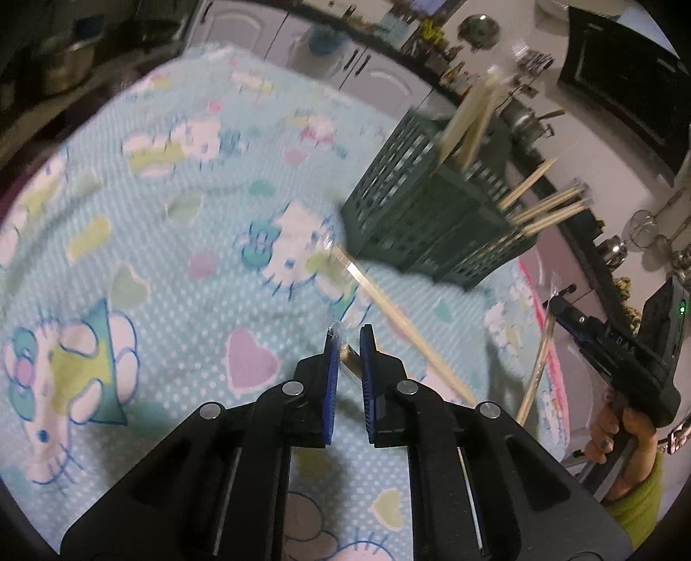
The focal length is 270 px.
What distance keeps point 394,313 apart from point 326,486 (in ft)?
0.457

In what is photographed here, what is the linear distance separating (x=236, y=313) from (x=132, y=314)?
0.063 metres

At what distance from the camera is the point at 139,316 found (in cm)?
11.1

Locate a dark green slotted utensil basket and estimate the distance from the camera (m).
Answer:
(415, 216), 0.191 m

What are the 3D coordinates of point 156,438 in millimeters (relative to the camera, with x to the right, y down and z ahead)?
(-90, 78, 84)

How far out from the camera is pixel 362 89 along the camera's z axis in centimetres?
108.0

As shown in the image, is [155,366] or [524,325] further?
[524,325]

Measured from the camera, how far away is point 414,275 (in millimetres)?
255

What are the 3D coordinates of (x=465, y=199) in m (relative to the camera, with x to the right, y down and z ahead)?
(0.089, -0.056, 0.177)

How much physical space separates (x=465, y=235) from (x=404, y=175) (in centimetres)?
8.5

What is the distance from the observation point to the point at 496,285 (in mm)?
355

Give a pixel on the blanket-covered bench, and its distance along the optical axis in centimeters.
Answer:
(182, 242), 14.7 centimeters

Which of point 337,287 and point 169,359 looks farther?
point 337,287

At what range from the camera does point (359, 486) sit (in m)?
0.120

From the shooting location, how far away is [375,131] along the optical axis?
1.428 feet

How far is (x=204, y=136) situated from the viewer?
0.688 ft

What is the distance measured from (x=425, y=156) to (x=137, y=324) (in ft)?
0.655

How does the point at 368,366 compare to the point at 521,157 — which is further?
the point at 521,157

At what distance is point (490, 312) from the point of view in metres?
0.303
